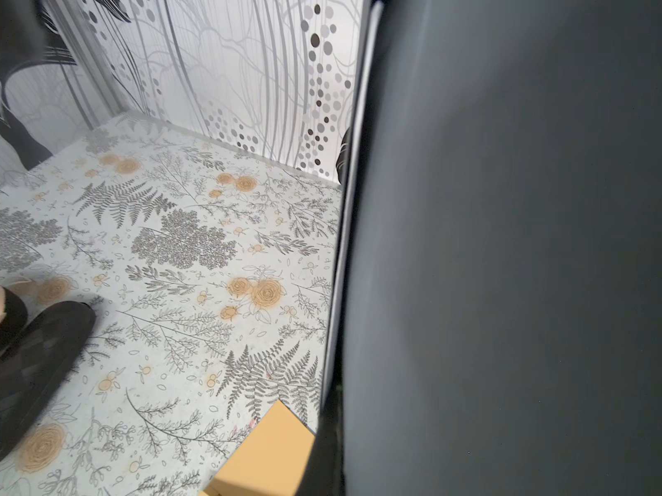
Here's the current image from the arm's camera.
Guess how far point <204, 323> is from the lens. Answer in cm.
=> 37.8 cm
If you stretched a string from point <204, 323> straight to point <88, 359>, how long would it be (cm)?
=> 12.9 cm
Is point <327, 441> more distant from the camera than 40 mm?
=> yep
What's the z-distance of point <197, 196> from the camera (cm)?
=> 50.1 cm
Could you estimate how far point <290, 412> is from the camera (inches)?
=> 12.9 in
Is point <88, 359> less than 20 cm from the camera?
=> nope
